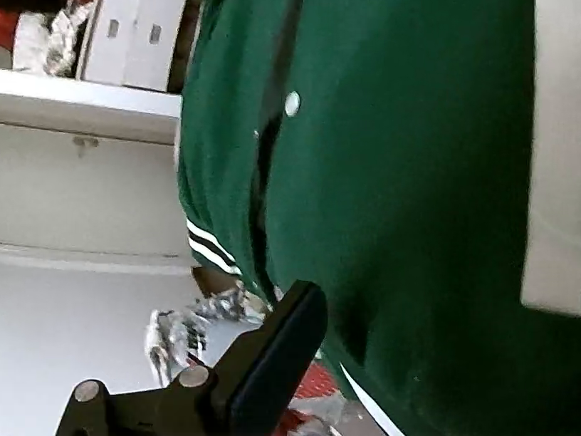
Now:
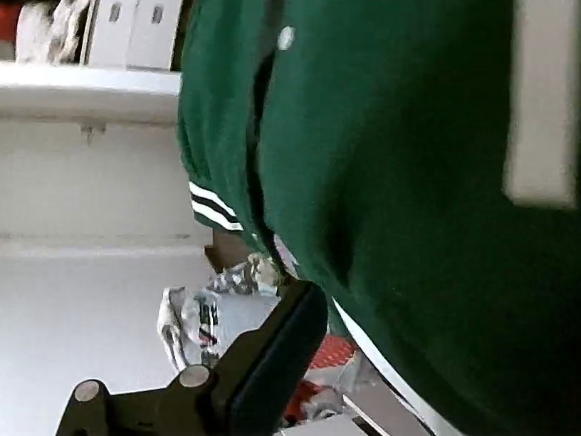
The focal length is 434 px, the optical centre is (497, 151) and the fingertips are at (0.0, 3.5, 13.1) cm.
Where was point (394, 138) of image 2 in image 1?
[411, 232]
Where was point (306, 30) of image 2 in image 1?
[314, 103]
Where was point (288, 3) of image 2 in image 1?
[294, 67]
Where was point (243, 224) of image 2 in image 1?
[244, 271]
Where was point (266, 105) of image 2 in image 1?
[272, 168]
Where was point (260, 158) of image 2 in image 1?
[265, 216]
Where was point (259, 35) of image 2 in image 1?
[264, 94]
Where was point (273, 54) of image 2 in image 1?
[279, 117]
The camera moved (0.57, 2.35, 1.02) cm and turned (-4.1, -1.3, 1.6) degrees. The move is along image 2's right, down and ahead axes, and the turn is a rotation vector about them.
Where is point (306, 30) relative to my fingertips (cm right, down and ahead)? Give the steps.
Same point in image 1: (314, 103)
Lens distortion: too large to triangulate
Depth ~ 18.9 cm
Right of the camera ~ -9.2 cm
Down from the camera ~ -5.8 cm
Offset = (right, down, depth) - fingertips = (-9.2, -5.8, 18.9) - (0.0, 3.5, 13.1) = (-9.2, -9.3, 5.8) cm
Is that point where the fingertips would close? no
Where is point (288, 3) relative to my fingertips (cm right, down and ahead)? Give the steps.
Same point in image 1: (294, 67)
Lens distortion: too large to triangulate
Depth ~ 22.6 cm
Right of the camera ~ -12.5 cm
Down from the camera ~ -8.8 cm
Offset = (right, down, depth) - fingertips = (-12.5, -8.8, 22.6) - (0.0, 3.5, 13.1) = (-12.5, -12.3, 9.5) cm
Is that point where the fingertips would close? no
